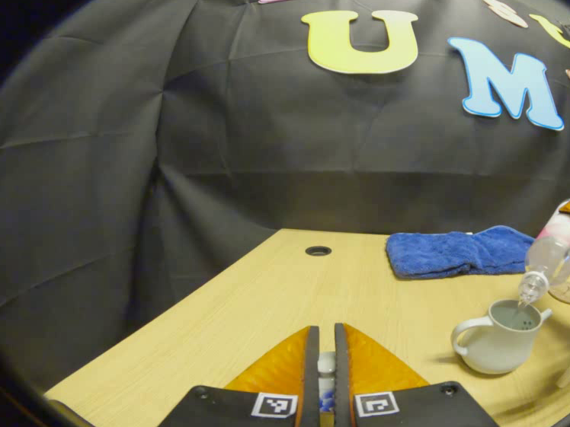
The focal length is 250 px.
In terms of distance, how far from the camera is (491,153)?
0.47 m

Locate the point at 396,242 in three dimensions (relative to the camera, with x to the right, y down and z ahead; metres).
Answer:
(0.246, 0.073, 0.496)

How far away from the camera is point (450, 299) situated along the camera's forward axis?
0.29 meters

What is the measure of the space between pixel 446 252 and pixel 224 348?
1.401 feet

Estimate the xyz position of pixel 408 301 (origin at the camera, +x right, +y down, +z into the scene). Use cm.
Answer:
(18.1, 15.1, 30.8)

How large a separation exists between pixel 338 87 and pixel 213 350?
68.3cm

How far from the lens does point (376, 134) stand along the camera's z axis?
570mm

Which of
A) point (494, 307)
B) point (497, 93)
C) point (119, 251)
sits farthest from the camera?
point (119, 251)

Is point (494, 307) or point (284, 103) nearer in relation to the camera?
point (494, 307)

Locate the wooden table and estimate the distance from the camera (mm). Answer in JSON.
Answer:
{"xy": [262, 300], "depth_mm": 343}

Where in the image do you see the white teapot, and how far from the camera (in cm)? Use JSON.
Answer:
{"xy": [497, 338], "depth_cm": 12.6}

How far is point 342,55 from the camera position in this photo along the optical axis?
0.53m

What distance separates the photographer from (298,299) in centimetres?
34.4

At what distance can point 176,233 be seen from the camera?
31.37 inches

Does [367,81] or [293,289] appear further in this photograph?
[367,81]

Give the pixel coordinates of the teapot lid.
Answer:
(327,364)

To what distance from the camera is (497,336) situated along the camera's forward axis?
0.414ft

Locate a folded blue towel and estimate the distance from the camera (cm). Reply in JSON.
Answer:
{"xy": [456, 252], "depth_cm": 37.4}

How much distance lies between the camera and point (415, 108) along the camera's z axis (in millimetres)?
520

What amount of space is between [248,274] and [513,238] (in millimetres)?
601

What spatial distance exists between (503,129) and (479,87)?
15.2 centimetres

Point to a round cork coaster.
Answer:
[568, 293]

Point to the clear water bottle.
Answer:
(548, 258)
